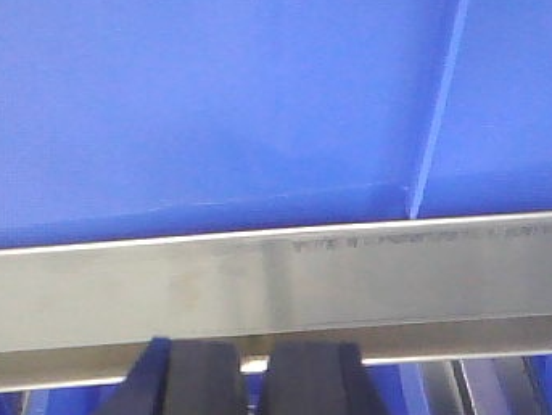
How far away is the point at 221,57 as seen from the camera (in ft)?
0.872

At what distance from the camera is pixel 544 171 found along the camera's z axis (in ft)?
1.040

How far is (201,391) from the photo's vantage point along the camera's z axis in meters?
0.098

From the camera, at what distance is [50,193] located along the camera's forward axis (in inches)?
11.43

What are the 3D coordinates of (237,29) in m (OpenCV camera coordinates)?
(-0.013, -0.059, 0.262)

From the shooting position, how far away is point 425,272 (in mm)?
308

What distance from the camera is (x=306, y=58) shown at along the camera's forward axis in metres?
0.258

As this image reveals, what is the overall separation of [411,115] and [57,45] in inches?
4.83

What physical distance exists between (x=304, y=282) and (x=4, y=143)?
12.0 centimetres

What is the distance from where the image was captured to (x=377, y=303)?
0.308 metres

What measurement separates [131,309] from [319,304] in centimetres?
7.3

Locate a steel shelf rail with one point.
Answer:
[250, 285]

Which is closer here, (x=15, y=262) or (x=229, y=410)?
(x=229, y=410)

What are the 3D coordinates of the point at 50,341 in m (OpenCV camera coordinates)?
(-0.090, 0.054, 0.312)

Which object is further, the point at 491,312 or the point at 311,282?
the point at 491,312

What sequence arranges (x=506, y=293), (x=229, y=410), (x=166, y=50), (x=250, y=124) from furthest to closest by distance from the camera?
1. (x=506, y=293)
2. (x=250, y=124)
3. (x=166, y=50)
4. (x=229, y=410)

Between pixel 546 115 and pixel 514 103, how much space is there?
0.044ft

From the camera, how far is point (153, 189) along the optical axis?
0.294m
